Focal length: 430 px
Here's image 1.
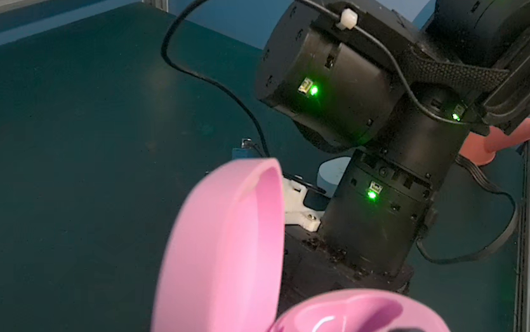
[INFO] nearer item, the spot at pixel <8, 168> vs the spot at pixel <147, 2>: the spot at pixel <8, 168>
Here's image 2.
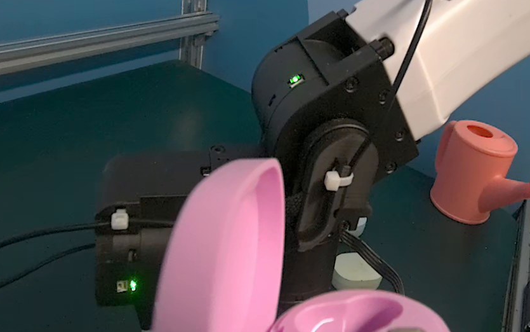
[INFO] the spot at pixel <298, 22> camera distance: 75 cm
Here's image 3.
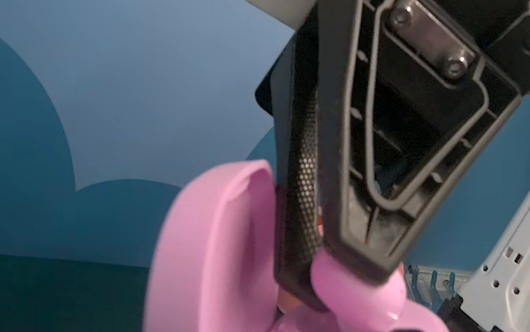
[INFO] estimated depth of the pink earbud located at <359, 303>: 8 cm
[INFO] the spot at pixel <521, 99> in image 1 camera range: 19 cm
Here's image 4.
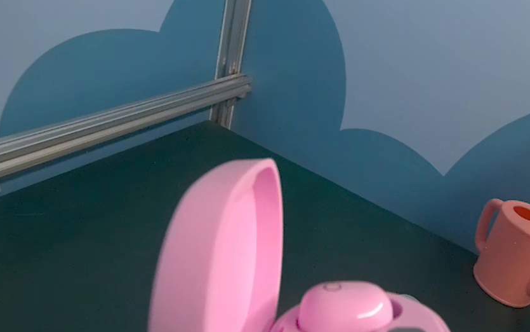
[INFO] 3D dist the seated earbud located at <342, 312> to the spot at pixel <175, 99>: 67 cm
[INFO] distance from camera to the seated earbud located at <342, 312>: 9 cm
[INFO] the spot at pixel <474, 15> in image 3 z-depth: 11 cm
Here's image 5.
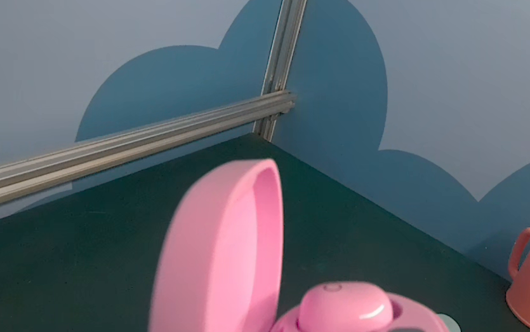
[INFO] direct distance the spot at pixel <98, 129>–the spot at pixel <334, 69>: 40 cm
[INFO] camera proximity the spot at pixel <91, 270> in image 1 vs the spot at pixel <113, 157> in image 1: the spot at pixel <91, 270> in image 1
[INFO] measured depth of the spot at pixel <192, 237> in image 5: 7 cm
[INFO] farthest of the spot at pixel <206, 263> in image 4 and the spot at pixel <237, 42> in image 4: the spot at pixel <237, 42> in image 4
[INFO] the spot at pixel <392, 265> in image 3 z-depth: 8 cm
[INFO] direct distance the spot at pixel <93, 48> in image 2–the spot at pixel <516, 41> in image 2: 62 cm
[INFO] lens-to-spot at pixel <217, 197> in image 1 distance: 8 cm
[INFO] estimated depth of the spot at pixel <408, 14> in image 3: 11 cm
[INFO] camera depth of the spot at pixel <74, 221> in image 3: 68 cm
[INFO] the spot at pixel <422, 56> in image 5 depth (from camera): 69 cm
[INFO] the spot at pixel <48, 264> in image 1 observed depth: 40 cm
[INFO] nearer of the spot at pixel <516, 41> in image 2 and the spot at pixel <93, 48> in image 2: the spot at pixel <516, 41> in image 2
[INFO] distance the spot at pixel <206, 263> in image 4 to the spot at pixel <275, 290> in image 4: 4 cm
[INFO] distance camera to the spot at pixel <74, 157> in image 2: 59 cm
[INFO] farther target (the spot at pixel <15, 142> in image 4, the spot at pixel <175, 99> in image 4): the spot at pixel <175, 99> in image 4
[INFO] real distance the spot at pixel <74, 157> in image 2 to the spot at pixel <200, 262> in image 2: 56 cm
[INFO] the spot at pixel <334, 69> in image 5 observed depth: 79 cm
